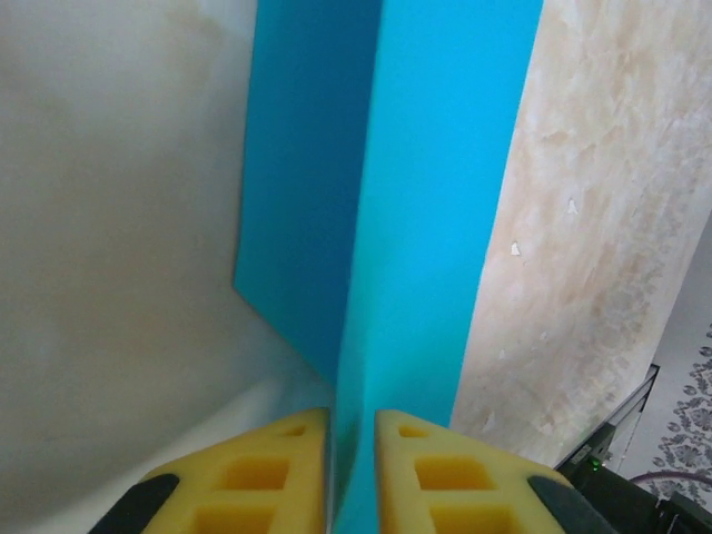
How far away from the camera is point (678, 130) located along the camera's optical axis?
298 millimetres

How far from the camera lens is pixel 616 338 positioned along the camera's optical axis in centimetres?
37.2

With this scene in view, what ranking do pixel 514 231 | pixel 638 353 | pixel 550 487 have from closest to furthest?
pixel 550 487, pixel 514 231, pixel 638 353

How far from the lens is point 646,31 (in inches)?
8.10

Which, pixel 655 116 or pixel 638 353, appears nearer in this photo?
pixel 655 116

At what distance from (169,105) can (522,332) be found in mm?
193

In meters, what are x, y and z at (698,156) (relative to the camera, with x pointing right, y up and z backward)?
(0.296, 0.097, -0.366)

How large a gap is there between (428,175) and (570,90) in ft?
0.427

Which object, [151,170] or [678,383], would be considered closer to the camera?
[151,170]

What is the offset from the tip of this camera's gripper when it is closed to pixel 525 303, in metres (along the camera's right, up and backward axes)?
(0.083, 0.019, -0.114)

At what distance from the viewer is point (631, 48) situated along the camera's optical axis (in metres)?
0.199

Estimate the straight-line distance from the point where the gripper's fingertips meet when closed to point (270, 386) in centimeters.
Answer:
2.7

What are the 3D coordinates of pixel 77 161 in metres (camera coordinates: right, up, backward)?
(-0.042, 0.017, -0.067)

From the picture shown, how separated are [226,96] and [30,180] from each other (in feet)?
0.114

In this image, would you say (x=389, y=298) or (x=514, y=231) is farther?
(x=514, y=231)

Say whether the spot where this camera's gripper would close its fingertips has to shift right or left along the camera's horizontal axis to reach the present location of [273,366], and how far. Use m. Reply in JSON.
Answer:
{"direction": "left", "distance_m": 0.020}

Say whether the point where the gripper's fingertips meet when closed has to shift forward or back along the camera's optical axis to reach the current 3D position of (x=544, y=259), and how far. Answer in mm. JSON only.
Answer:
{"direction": "forward", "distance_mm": 113}

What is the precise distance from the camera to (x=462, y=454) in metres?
0.072

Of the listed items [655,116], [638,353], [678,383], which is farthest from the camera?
[678,383]

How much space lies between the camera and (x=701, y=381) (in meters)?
0.587

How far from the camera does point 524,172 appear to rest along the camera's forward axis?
0.166 meters

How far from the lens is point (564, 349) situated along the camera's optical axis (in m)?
0.275

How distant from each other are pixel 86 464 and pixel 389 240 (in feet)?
0.236

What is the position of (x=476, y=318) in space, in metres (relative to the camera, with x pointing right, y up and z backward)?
(0.052, -0.019, -0.178)

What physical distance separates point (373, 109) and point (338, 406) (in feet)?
0.161

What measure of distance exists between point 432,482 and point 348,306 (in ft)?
0.107

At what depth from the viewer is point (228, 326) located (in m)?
0.096
